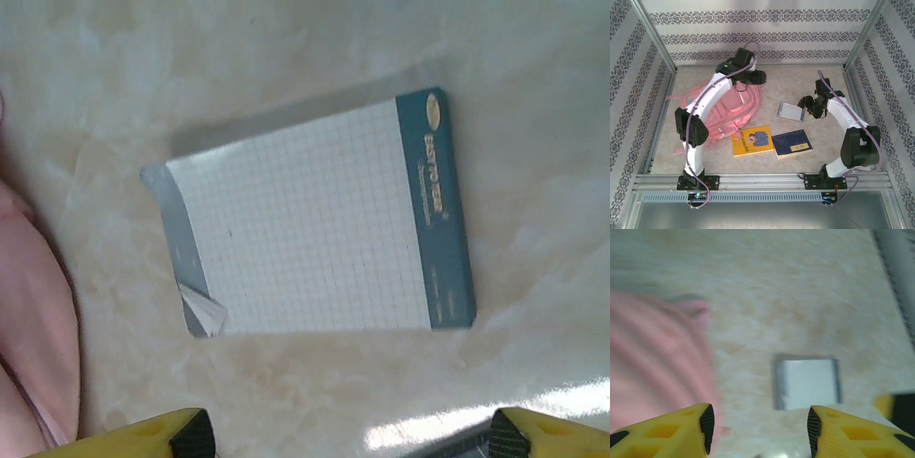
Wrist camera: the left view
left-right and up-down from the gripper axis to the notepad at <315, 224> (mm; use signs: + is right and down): (-15, -8)
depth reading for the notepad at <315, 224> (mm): 185
